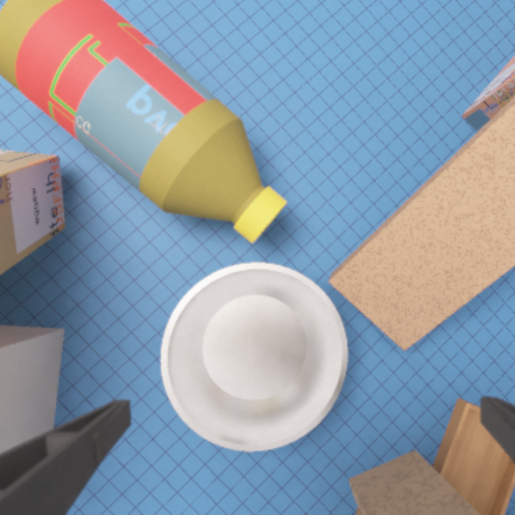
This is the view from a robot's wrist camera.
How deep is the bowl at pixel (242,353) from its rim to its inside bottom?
approx. 27 millimeters
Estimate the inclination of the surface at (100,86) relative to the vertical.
approx. 77°
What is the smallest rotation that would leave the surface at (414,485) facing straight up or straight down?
approx. 90°
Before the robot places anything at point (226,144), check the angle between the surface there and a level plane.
approx. 41°
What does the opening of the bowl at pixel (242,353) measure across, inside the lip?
approx. 93 millimeters
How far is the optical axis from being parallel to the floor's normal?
approx. 3°
